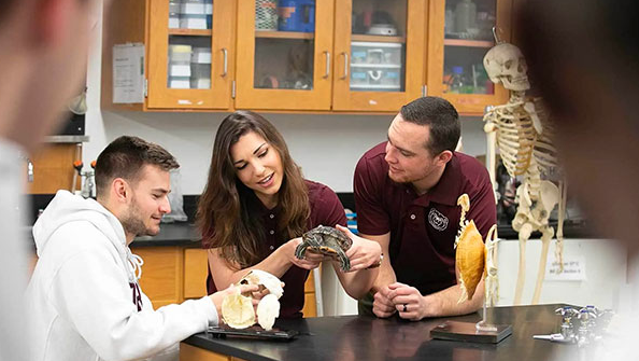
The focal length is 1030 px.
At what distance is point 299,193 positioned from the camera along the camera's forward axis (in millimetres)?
3337

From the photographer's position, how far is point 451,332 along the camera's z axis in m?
2.77

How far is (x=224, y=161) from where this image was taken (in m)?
3.29

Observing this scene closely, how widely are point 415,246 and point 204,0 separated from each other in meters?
1.93

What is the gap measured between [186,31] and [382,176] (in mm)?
1682

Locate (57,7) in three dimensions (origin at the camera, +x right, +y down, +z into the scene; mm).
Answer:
(-111, -74, 436)

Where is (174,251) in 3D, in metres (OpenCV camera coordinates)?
(-0.63, 0.31, 4.50)

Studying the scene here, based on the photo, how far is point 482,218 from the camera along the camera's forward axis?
3440mm

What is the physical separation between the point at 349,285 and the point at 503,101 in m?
2.47

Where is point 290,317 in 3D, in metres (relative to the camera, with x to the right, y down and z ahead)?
(-0.09, 0.44, 3.32)

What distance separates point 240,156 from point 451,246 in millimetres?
788

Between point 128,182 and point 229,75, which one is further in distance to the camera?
point 229,75

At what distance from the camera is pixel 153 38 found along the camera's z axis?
4.72m

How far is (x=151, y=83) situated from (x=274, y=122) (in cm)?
84

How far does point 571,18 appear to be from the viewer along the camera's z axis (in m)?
0.55

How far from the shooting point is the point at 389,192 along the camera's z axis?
3474mm

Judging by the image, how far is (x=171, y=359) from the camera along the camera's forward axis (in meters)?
2.92

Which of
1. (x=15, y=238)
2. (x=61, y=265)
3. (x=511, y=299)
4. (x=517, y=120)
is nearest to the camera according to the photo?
(x=15, y=238)

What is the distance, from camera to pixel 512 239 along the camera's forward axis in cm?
504

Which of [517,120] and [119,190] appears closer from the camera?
[119,190]

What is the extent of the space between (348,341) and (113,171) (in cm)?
82

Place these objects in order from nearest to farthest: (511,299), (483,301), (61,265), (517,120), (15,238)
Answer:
(15,238) → (61,265) → (483,301) → (517,120) → (511,299)

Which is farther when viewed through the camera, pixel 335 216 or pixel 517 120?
pixel 517 120
